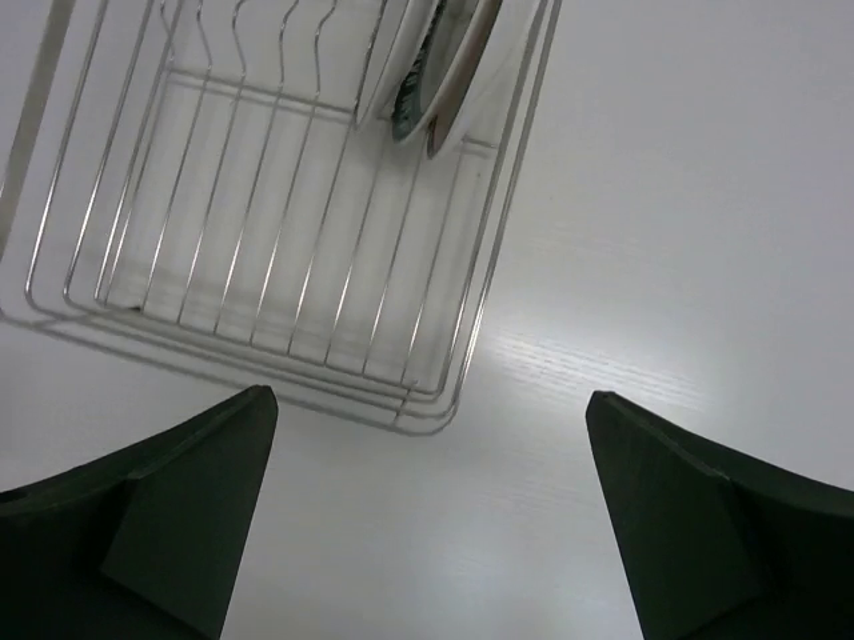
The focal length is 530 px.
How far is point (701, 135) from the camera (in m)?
0.411
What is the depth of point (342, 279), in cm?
41.7
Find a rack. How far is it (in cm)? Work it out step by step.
Position in the image: (244, 239)
Edge pixels: (27, 102), (505, 223)
Span in the image = √((505 - 27)² + (223 - 102)²) = 493 px
Real span ≈ 41.1 cm
Depth = focal length · real span / span in the image = 530 · 41.1 / 493 = 44.2 cm
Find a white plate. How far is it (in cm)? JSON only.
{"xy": [505, 39], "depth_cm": 28.6}
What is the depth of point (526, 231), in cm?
41.3
